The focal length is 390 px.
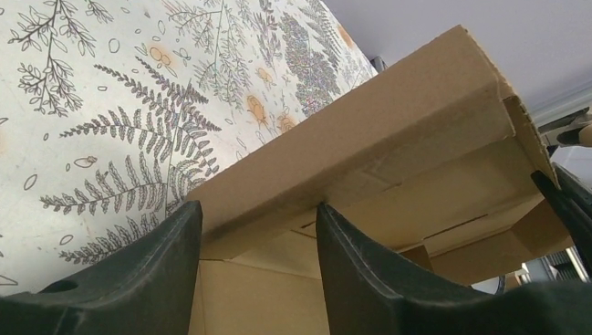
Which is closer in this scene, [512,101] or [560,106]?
[512,101]

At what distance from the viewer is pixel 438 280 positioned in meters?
0.08

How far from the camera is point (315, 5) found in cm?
51.9

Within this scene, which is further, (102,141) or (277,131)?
(277,131)

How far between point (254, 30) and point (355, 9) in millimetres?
373

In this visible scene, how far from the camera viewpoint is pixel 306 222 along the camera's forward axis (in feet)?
0.54

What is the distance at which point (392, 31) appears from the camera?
677 millimetres

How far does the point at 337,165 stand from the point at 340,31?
48.8cm

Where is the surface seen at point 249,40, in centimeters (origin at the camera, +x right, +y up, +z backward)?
(-3.8, 10.2, -31.0)

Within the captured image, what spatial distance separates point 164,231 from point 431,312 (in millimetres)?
79

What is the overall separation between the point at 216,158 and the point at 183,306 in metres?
0.11

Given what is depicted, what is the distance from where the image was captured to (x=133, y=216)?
154 mm

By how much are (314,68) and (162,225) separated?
32.6cm

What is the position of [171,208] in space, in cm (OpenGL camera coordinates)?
(-5.6, -1.8, -17.2)

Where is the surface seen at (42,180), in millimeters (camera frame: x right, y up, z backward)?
(-88, -4, -129)

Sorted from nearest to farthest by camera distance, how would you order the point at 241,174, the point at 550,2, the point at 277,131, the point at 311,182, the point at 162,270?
the point at 162,270 → the point at 311,182 → the point at 241,174 → the point at 277,131 → the point at 550,2

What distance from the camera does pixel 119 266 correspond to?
83 mm

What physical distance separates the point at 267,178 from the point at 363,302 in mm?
75

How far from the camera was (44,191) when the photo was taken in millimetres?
128

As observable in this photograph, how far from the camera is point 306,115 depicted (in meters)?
0.34

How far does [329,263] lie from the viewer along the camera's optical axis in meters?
0.12

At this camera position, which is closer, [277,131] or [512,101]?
[512,101]

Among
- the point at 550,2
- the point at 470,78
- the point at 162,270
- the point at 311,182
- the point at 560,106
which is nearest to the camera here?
the point at 162,270
